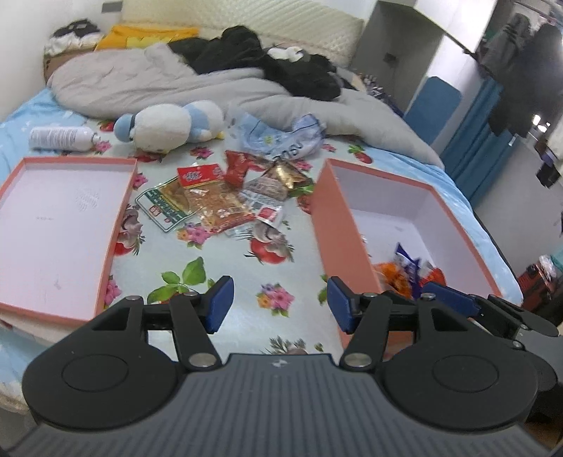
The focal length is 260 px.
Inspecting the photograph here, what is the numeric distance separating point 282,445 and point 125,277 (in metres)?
0.372

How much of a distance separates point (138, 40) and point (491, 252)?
6.547ft

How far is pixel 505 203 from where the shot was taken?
1.703 m

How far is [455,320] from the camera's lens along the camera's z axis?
0.074 meters

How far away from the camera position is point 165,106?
0.487m

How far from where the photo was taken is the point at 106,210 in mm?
392

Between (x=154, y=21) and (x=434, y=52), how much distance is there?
2.013 metres

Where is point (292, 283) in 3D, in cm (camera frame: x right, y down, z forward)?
(1.8, 10.0, 41.0)

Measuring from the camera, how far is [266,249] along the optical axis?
1.466 feet

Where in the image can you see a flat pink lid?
(53, 217)

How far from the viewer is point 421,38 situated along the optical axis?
1476 millimetres

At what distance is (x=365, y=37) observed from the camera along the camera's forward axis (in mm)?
1664

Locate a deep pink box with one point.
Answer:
(337, 225)

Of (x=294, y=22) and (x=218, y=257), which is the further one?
(x=294, y=22)

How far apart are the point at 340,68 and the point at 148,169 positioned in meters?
1.587

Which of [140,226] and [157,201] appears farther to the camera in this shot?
[157,201]

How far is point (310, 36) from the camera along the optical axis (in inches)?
62.96

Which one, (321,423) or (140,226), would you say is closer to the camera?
(321,423)

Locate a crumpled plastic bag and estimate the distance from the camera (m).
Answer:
[282, 141], 0.647 m

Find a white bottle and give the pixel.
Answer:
(59,139)

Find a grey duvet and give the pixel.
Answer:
(158, 84)

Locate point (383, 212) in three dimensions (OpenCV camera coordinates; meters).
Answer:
(0.252, -0.020, 0.613)
